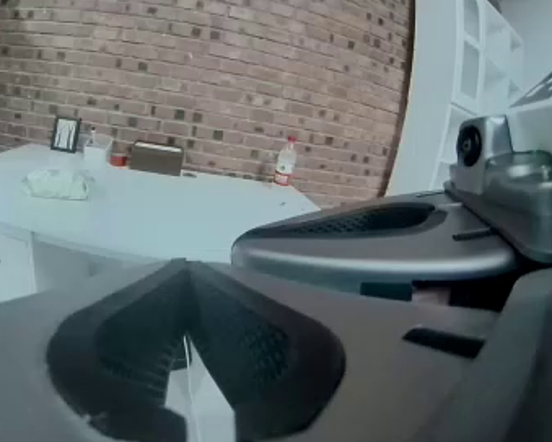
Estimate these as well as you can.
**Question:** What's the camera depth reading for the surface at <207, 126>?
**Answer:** Roughly 932 millimetres.

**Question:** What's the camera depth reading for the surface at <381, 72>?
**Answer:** Roughly 1145 millimetres.

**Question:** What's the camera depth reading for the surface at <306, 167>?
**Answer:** Roughly 1200 millimetres.

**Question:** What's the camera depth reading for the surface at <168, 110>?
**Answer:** Roughly 839 millimetres.

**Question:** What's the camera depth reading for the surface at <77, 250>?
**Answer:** Roughly 390 millimetres.

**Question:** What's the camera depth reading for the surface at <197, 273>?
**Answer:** Roughly 109 millimetres.

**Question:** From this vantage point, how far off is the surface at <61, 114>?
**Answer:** Roughly 667 millimetres.

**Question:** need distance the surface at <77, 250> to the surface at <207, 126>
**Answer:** Roughly 723 millimetres.

